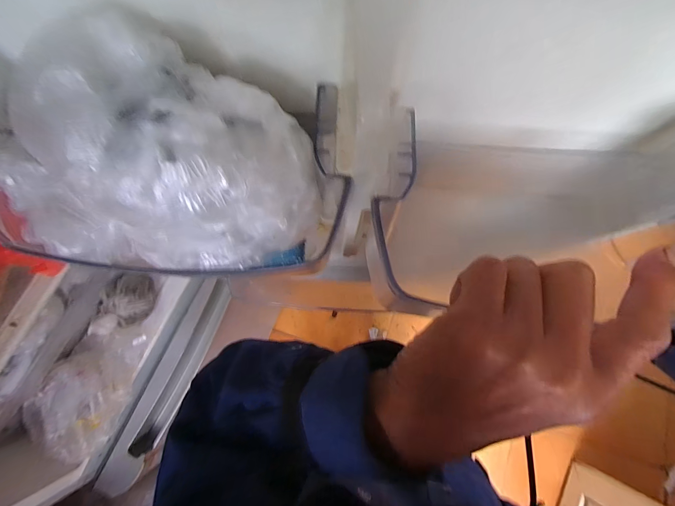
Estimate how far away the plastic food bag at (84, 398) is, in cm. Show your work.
Edge pixels: (138, 327), (44, 451)
Real span: about 28.1 cm
Span in the image = sqrt((138 - 44)^2 + (451 - 327)^2) = 156 px
Focal length: about 300 px
Depth = focal length * real span / span in the image = 300 * 28.1 / 156 = 54.0 cm
